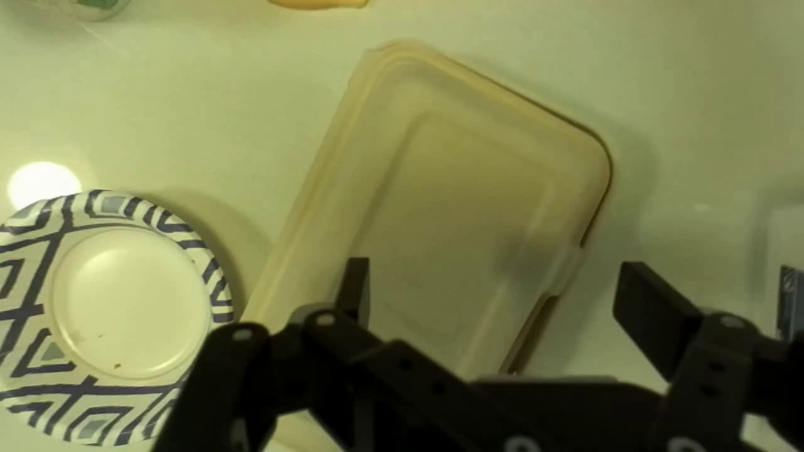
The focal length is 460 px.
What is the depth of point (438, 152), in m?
0.288
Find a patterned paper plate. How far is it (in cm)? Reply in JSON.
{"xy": [115, 299], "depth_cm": 29.6}
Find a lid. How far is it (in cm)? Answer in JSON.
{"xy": [456, 184], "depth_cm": 29.1}
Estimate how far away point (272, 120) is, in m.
0.289
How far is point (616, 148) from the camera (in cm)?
29.7
